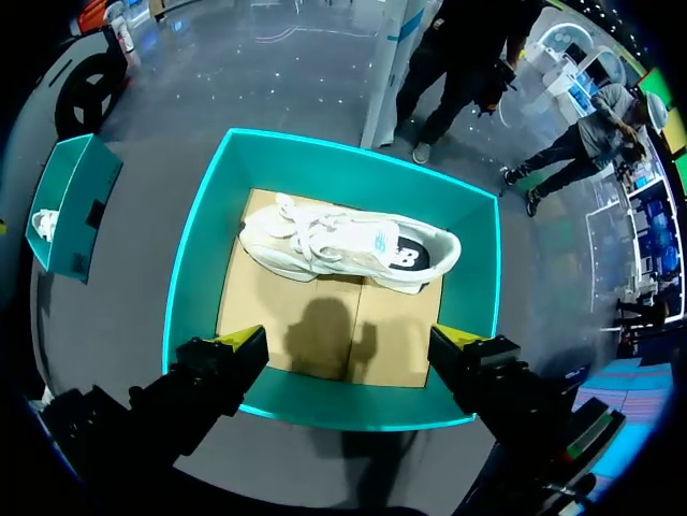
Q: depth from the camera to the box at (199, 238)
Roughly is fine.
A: ~22 cm
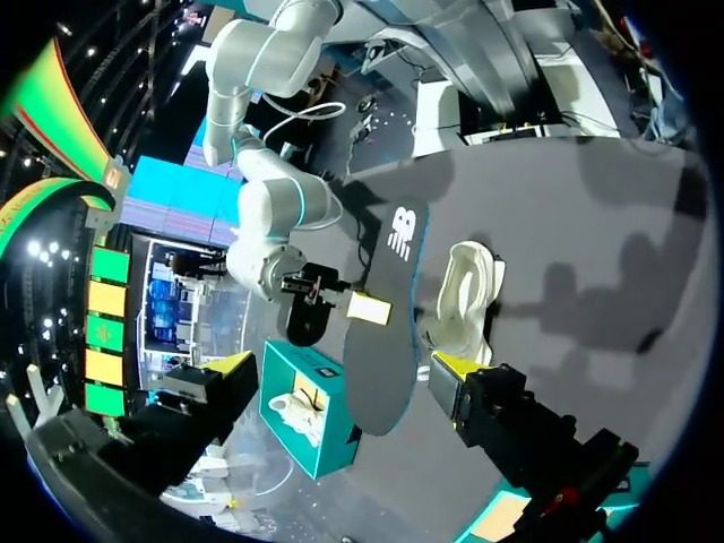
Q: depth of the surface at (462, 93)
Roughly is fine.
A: ~73 cm
